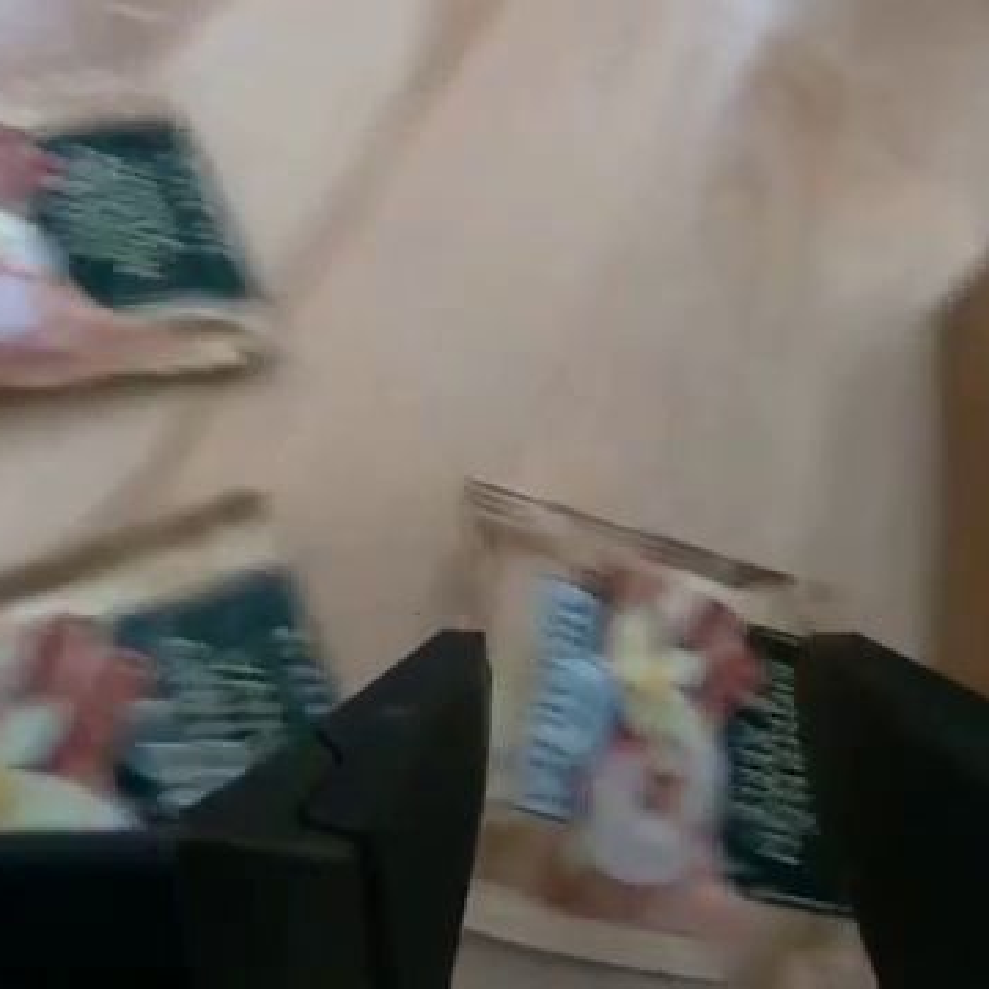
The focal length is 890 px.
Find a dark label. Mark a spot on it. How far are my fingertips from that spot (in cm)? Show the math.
Where the fingertips would meet: at (643, 653), depth ≈ 10.9 cm
Dark label: at (127, 207), depth ≈ 14.7 cm
Forward = object depth - fingertip depth = 14.7 - 10.9 = 3.8 cm
Right of the fingertips ≈ -8.2 cm
Down from the fingertips ≈ -6.7 cm
Total distance = sqrt(forward^2 + right^2 + down^2) = sqrt(3.8^2 + (-8.2)^2 + (-6.7)^2) = 11.3 cm
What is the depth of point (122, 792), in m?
0.111
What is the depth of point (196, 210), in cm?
15.2
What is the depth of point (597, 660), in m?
0.142
